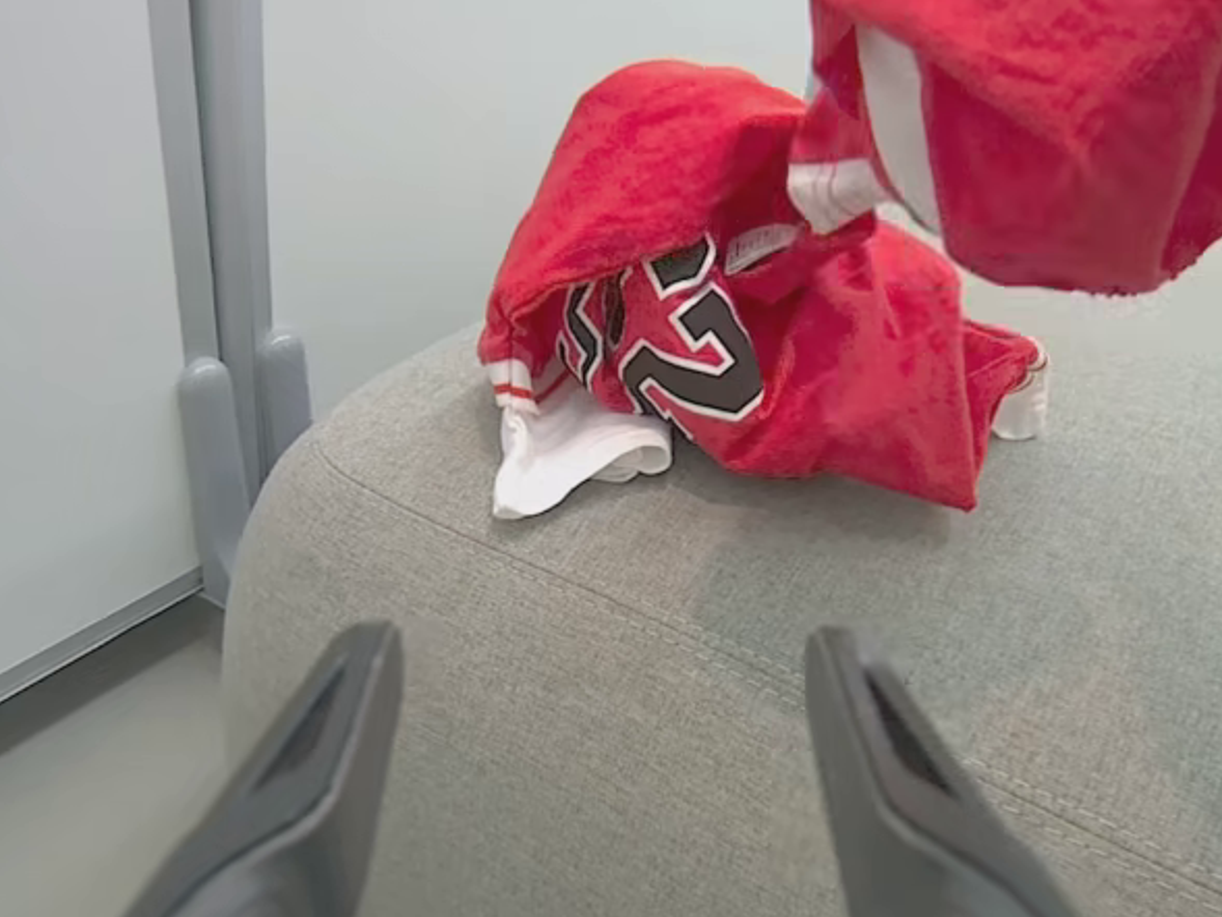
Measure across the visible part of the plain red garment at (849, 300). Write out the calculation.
Physical span ≈ 19.5 cm
Opposite edges: (527, 213), (1037, 352)
Span in the image = √((1037 − 527)² + (352 − 213)²) = 529 px
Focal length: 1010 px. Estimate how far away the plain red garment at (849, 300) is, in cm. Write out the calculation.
Distance = focal length × physical span ÷ span in the image = 1010 × 19.5 ÷ 529 = 37.2 cm
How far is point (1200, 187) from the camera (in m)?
0.21
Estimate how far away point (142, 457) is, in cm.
65.8
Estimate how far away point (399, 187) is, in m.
0.76
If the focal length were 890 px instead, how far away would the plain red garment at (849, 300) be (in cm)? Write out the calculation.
Distance = focal length × physical span ÷ span in the image = 890 × 19.5 ÷ 529 = 32.8 cm
